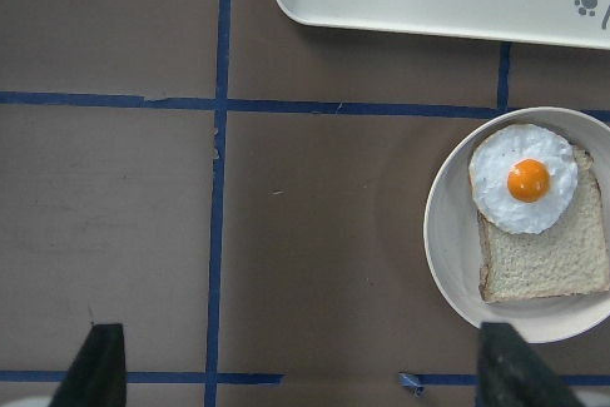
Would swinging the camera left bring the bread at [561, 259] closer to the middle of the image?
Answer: No.
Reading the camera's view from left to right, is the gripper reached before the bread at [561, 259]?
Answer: Yes.
